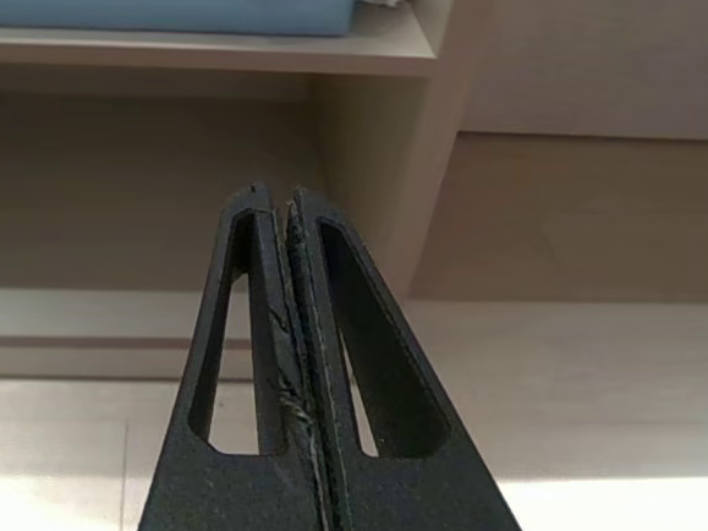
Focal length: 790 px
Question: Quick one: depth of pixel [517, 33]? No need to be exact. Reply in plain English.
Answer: Pixel [517, 33] has a depth from the camera of 127cm.

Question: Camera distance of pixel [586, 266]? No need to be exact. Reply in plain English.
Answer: Pixel [586, 266] lies at roughly 118cm from the camera.

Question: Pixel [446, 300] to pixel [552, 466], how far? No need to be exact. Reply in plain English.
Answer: The segment joining pixel [446, 300] and pixel [552, 466] has a length of 25cm.

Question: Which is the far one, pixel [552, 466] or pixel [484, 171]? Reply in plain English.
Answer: Of pixel [552, 466] and pixel [484, 171], the one with the larger depth is pixel [484, 171].

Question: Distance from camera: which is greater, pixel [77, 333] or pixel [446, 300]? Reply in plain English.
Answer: Comparing pixel [446, 300] and pixel [77, 333], the more distant object is pixel [446, 300].

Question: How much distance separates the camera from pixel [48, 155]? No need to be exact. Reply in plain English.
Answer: The depth of pixel [48, 155] is 103cm.

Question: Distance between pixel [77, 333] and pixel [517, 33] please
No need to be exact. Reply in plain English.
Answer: As the crow flies, pixel [77, 333] to pixel [517, 33] is 82cm.

